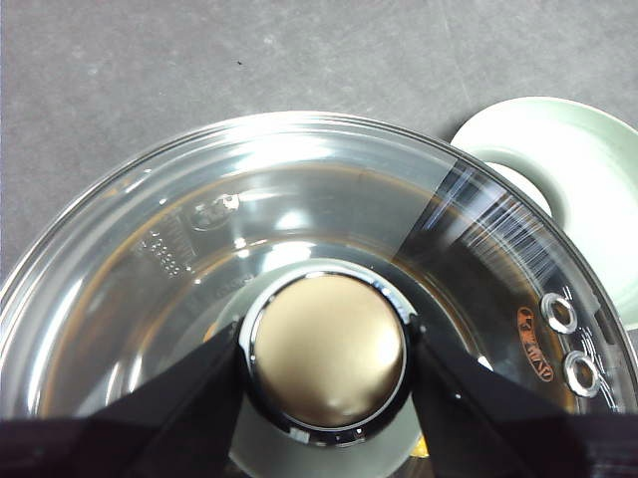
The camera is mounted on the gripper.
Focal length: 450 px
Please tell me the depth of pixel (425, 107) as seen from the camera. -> 0.406 meters
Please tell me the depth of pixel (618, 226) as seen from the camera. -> 0.362 meters
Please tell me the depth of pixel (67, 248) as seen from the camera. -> 0.186 meters
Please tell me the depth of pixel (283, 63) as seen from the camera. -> 0.415 meters
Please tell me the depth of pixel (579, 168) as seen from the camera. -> 0.384 meters
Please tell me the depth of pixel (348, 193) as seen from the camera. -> 0.228 meters
